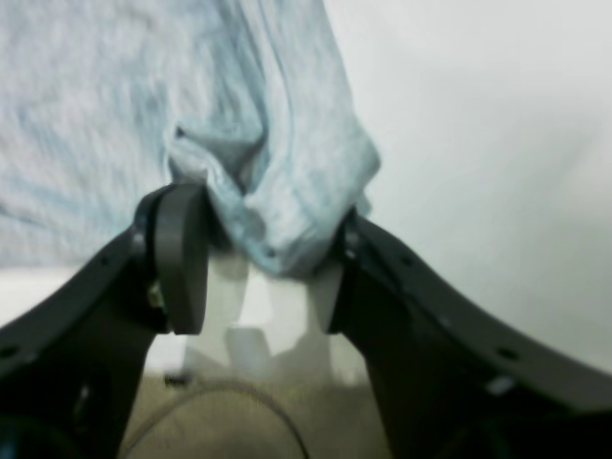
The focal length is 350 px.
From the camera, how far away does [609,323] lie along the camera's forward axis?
5.02 inches

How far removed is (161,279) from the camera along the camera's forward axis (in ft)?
0.260

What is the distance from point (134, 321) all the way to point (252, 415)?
7.9 cm

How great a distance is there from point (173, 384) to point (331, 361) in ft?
0.208

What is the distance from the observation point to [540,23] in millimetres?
111

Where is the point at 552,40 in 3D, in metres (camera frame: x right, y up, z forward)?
(0.074, 0.057, 0.112)

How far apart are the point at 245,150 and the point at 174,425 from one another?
113 mm

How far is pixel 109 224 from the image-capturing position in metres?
0.120

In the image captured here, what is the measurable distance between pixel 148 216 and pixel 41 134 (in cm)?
7.6

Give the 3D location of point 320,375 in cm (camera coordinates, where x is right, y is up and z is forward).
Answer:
(0.5, -5.5, 13.2)

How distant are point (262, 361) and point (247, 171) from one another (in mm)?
72

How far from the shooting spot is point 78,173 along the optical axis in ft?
0.391

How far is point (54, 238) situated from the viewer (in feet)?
0.394

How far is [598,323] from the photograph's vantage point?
127 mm

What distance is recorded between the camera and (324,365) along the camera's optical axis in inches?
5.19

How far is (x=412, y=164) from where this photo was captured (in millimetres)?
121

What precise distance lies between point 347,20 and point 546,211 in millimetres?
90

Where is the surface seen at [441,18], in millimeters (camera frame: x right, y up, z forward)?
(42, 65, 112)
